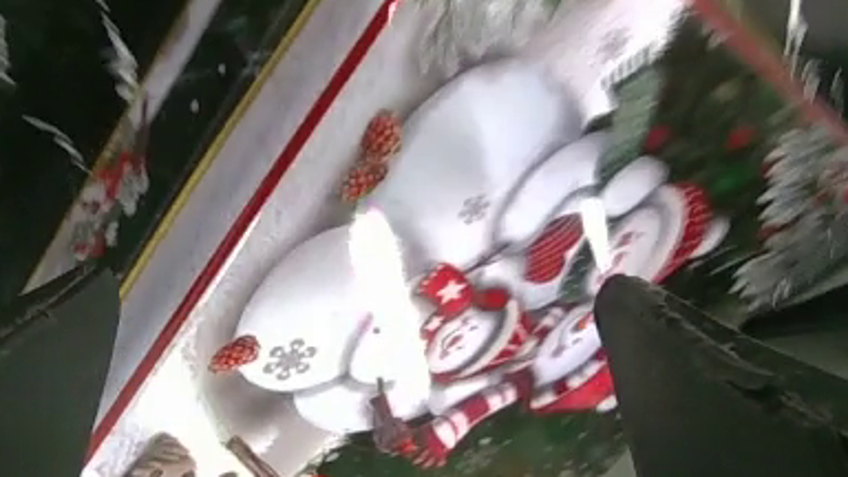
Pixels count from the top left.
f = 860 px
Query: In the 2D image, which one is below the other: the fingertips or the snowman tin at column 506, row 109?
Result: the fingertips
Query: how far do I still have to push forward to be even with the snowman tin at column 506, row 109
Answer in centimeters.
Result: 3 centimeters
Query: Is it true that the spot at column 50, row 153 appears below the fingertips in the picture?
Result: no
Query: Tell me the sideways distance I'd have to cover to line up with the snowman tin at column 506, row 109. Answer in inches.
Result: right by 1 inch
